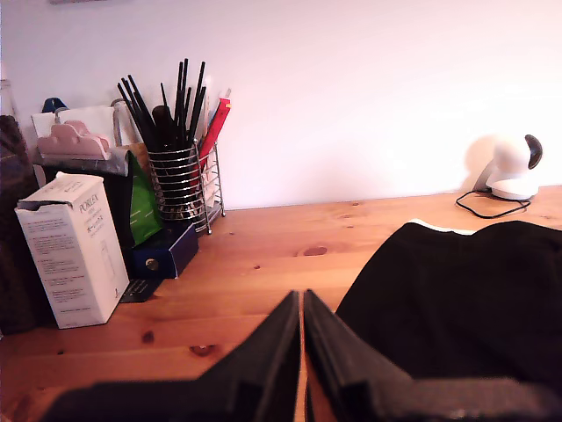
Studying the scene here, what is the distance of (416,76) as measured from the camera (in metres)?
0.724

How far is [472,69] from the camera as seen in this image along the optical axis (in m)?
0.713

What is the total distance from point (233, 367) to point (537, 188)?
0.828 metres

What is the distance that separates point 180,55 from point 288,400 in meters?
0.735

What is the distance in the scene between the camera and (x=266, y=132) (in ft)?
2.551

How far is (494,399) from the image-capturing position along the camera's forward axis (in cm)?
5.3

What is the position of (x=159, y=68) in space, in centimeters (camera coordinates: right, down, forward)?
(-24.0, -27.6, 72.9)

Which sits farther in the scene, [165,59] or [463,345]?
[165,59]

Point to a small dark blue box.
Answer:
(164, 251)

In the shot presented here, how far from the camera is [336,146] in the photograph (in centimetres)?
78.2

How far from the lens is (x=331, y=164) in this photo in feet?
2.612

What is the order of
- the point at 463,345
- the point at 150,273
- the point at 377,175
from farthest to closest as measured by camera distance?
the point at 377,175, the point at 150,273, the point at 463,345

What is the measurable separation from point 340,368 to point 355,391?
18 mm

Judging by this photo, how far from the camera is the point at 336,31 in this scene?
0.703 meters

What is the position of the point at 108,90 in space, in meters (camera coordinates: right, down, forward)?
(-0.338, -0.240, 0.741)

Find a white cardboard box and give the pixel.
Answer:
(75, 247)

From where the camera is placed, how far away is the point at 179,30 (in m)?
0.705

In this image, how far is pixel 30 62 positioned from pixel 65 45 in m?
0.078

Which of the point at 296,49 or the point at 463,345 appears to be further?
the point at 296,49
